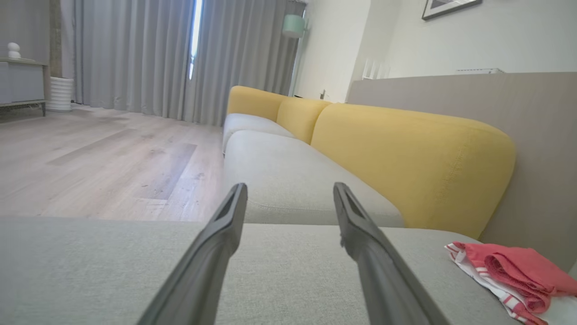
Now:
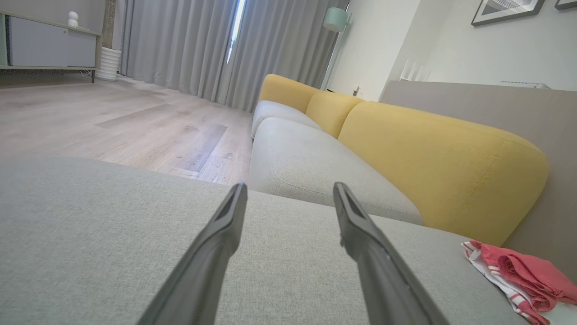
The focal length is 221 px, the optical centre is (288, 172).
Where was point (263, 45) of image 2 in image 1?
[225, 58]
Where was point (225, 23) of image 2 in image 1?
[183, 39]
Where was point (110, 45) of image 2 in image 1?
[60, 74]
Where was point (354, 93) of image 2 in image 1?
[321, 96]
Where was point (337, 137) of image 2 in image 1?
[310, 143]
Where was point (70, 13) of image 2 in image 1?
[10, 45]
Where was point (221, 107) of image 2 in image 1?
[188, 125]
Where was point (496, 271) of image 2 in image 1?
[484, 272]
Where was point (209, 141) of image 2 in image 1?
[178, 163]
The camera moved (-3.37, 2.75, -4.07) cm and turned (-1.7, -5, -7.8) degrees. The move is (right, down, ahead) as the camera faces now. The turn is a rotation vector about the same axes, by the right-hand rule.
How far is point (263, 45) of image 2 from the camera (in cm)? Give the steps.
In image 1: (225, 58)
Lens distortion: small
Corrected for the turn = (225, 58) rotated by (1.7, 5, 7.8) degrees = (261, 45)
Shift in x = 261 − 263 = -2 px, too small to triangulate
Depth by eye ≈ 325.6 cm
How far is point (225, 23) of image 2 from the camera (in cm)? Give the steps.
In image 1: (183, 39)
Lens distortion: small
Corrected for the turn = (183, 39) rotated by (1.7, 5, 7.8) degrees = (223, 23)
Shift in x = 223 − 225 = -2 px, too small to triangulate
Depth by eye ≈ 309.2 cm
